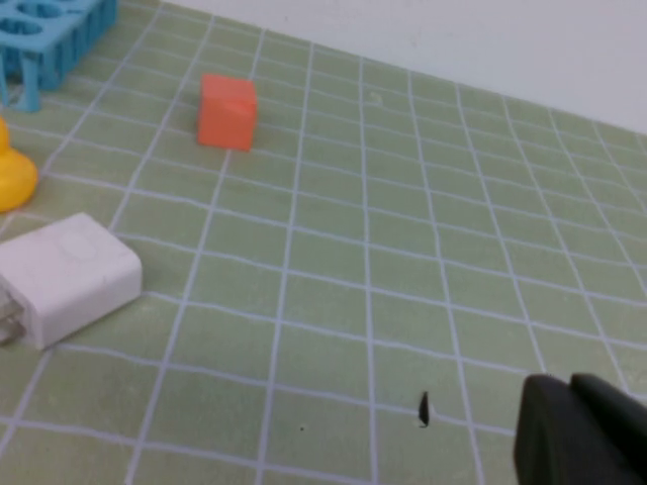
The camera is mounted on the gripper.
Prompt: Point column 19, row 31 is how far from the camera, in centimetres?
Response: It's about 38.7 centimetres away.

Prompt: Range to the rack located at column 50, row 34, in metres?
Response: 0.377 metres.

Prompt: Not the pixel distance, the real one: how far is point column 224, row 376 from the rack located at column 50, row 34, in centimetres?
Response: My estimate is 24.6 centimetres.

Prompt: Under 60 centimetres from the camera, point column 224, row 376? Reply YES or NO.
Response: YES

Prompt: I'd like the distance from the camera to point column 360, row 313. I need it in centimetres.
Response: Looks like 33.2 centimetres.

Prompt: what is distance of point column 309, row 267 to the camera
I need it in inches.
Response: It's about 13.8 inches away.

